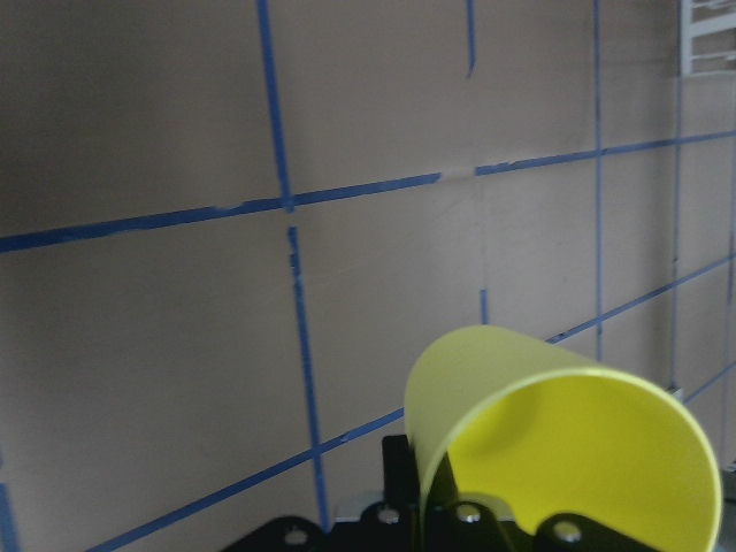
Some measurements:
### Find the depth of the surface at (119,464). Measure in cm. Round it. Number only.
41

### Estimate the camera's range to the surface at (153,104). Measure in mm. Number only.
398

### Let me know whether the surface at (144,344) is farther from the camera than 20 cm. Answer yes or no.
yes

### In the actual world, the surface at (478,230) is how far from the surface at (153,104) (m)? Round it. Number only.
0.37

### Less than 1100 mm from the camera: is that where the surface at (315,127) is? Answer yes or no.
yes

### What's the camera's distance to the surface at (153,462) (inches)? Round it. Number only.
17

